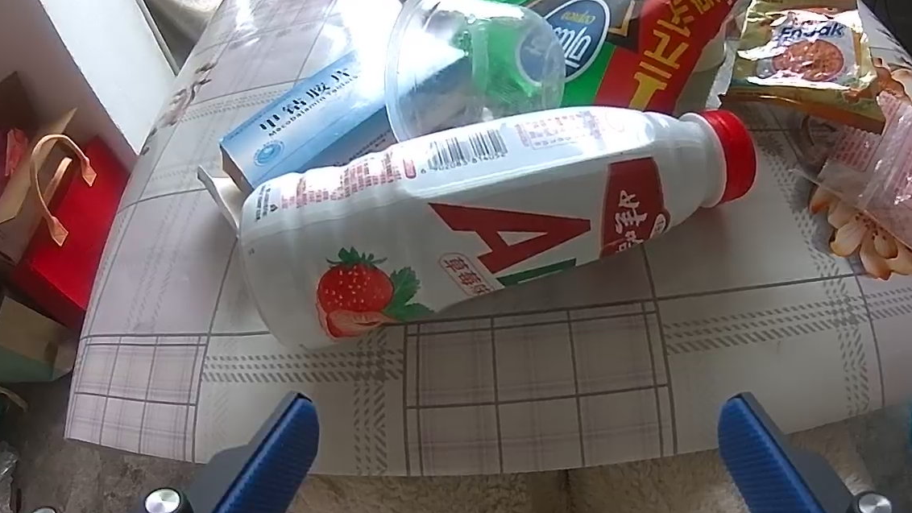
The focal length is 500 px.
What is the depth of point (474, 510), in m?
0.194
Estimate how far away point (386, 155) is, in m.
0.164
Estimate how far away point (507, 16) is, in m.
0.196
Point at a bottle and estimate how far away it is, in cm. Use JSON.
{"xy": [412, 229], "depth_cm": 15.5}
